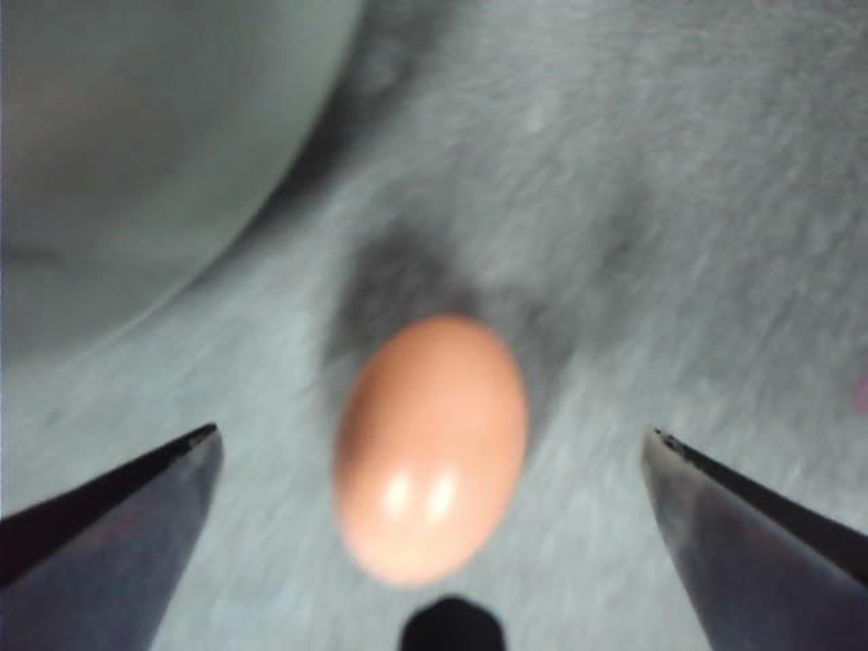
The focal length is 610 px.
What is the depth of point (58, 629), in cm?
8.0
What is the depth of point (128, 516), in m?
0.093
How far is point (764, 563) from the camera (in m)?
0.094
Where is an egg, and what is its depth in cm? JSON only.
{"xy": [430, 448], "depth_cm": 12.6}
